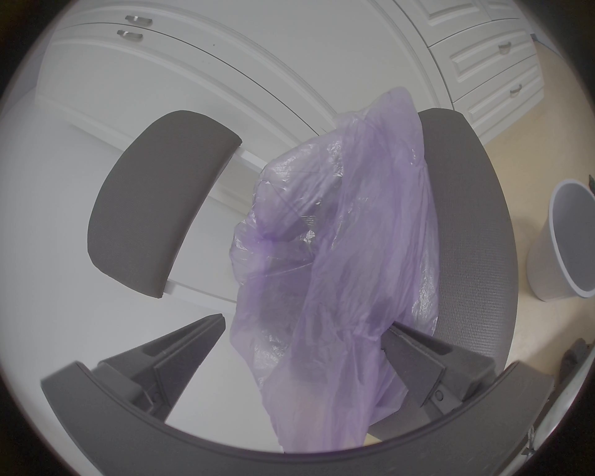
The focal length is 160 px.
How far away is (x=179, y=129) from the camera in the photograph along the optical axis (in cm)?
24.9

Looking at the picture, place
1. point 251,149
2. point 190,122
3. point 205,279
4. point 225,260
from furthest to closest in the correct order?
point 225,260 → point 205,279 → point 251,149 → point 190,122

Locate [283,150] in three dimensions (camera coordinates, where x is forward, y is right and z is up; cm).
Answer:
(42.3, -4.0, 25.3)

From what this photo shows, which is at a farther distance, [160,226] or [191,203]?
[191,203]

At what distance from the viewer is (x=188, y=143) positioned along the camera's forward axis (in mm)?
259

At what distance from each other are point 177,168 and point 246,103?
0.762 ft

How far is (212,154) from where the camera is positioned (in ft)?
0.938

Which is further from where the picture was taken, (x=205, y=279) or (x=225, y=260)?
(x=225, y=260)

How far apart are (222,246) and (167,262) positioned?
48.7 centimetres

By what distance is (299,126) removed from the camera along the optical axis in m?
0.371

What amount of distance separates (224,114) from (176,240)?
0.334m

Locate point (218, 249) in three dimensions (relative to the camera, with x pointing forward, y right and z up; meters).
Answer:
(0.689, -0.361, -0.048)

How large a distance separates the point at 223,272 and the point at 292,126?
2.020 feet

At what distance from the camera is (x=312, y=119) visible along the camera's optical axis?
0.355m

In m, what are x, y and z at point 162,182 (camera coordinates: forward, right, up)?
(0.233, -0.250, 0.105)

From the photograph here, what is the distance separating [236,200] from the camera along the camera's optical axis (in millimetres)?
559

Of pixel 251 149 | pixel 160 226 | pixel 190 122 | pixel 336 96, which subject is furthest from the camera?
pixel 251 149

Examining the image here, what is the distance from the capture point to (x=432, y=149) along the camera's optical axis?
131 mm

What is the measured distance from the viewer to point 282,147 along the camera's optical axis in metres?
0.416

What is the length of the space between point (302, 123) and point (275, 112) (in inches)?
2.93

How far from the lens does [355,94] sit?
11.75 inches

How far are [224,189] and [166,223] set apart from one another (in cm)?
32.0

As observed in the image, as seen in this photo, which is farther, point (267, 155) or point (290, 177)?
point (267, 155)
